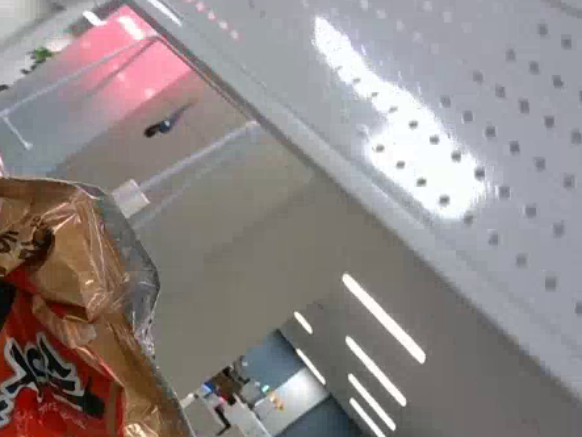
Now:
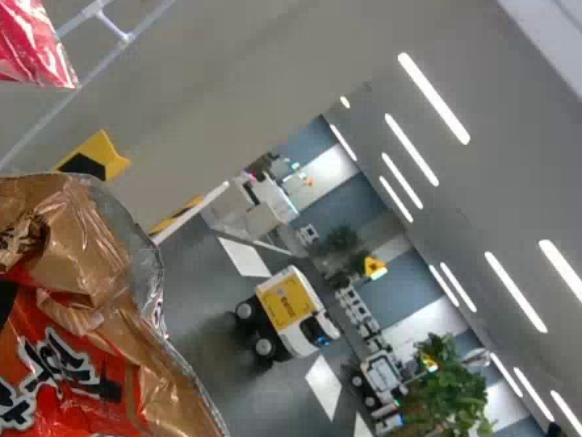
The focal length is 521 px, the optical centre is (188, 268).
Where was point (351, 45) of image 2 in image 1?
[298, 267]
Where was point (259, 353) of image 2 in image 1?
out of view
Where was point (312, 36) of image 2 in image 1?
[261, 258]
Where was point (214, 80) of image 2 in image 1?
[176, 293]
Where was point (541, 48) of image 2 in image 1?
[358, 193]
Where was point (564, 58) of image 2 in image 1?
[373, 199]
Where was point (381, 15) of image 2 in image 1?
[320, 242]
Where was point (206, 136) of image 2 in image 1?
[170, 345]
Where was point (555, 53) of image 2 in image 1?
[367, 196]
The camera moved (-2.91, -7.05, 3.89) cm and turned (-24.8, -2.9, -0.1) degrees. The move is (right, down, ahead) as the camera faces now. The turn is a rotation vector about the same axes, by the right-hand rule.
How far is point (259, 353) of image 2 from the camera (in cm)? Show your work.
Match in image 1: out of view, so can't triangulate
Estimated depth ≈ 452.6 cm
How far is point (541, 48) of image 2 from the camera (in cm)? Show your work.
Match in image 1: (358, 193)
Lens distortion: small
With the camera's turn undone = (358, 193) rotated by (24.8, 2.9, 0.1) degrees = (423, -75)
Parallax in y = -75 - 48 = -123 px
Pixels from centre = -75 - 268 = -343 px
Depth = (focal length * move down - pixels from centre * move ahead) / parallax = (521 * (-7.05) - (-343) * 3.89) / (-123) = (-3673.05 - (-1334.27)) / (-123) = -2338.78 / (-123) = 19.0 cm
